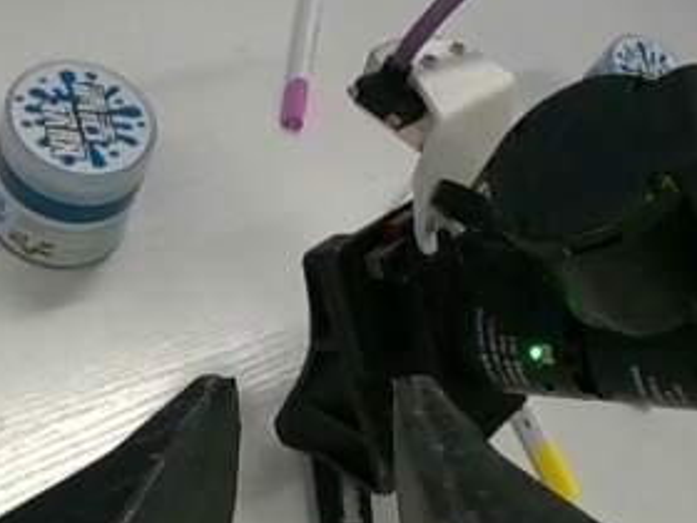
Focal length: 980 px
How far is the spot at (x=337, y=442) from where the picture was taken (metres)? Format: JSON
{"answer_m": 0.407}
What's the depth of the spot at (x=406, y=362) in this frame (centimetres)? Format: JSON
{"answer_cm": 36.1}
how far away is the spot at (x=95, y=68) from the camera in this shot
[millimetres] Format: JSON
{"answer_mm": 423}
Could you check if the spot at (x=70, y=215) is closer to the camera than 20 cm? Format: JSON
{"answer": false}
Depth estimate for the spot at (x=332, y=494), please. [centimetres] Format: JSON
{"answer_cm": 42.2}
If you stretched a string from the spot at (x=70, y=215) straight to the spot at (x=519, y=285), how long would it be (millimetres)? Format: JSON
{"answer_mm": 193}
